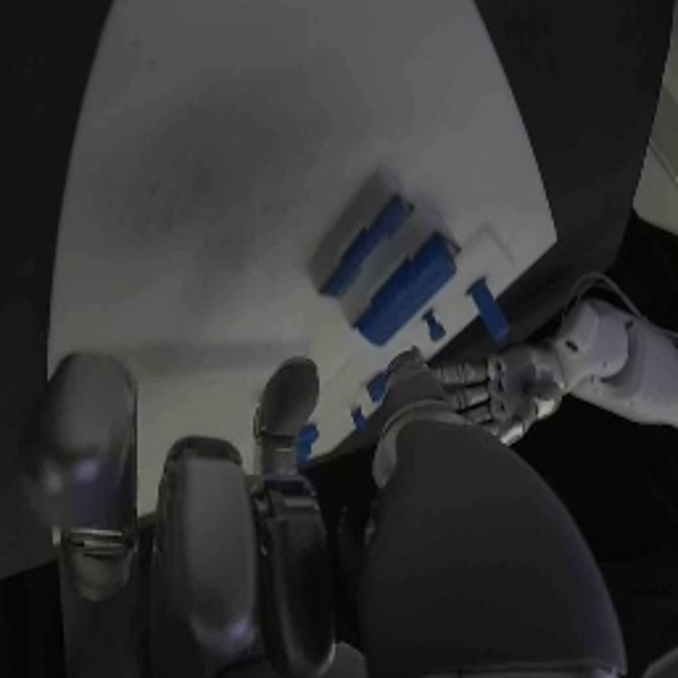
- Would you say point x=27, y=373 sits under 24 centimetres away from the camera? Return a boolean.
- true
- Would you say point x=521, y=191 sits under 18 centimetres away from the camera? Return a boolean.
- false
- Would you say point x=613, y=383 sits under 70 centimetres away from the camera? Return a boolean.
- true
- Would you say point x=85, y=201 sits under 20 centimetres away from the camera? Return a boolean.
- true
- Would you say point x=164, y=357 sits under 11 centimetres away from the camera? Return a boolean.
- false
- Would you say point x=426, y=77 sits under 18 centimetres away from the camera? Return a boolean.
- true
